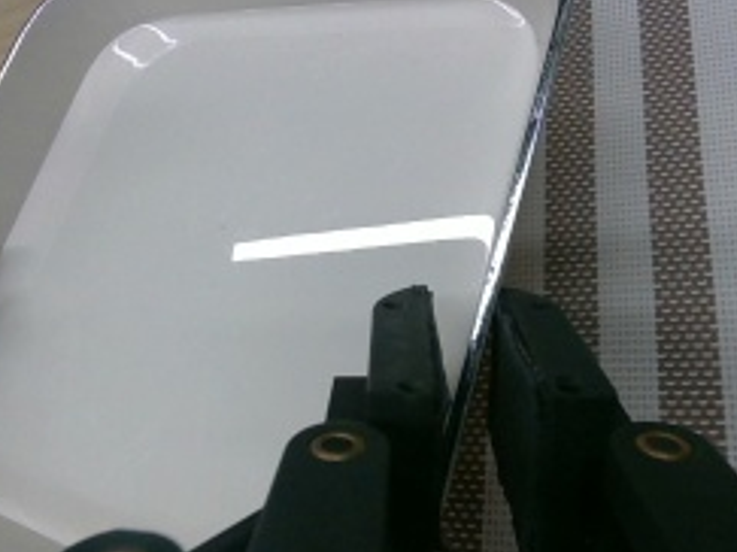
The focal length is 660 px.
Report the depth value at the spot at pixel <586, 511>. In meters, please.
Its depth is about 0.072m.
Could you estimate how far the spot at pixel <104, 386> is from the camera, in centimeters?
It's roughly 14.7cm from the lens.
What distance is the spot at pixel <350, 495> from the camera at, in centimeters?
It's 6.1cm away.
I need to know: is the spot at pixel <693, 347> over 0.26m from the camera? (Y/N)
N
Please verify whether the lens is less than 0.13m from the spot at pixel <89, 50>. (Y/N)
N
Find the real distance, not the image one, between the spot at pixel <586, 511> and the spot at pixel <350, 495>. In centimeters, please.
Roughly 2.9cm.
